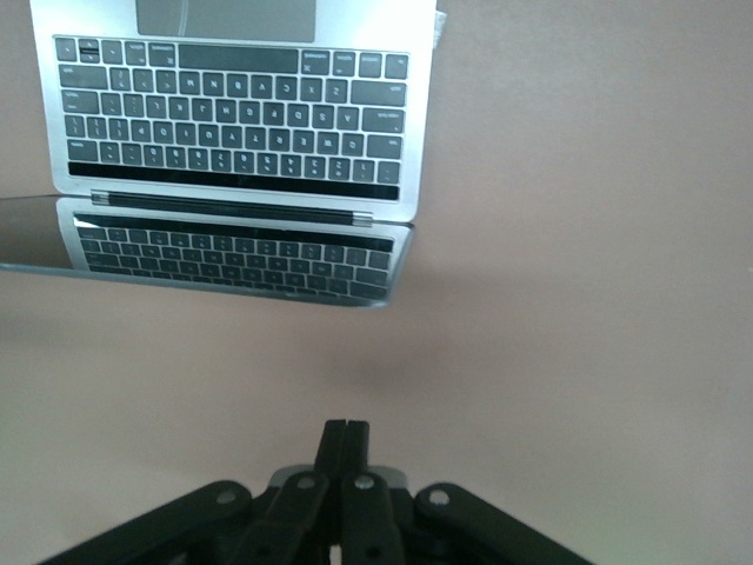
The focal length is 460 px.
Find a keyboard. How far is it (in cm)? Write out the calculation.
Position in the image: (273, 118)
Endpoints: (62, 106), (405, 127)
Size in pixels = sqrt((405 - 62)**2 + (127 - 106)**2) = 344 px
True size ~ 27.1 cm
Distance from the camera = focal length * true size / size in pixels = 460 * 27.1 / 344 = 36.2 cm
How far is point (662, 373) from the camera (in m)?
0.364
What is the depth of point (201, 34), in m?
0.330
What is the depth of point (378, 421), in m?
0.404
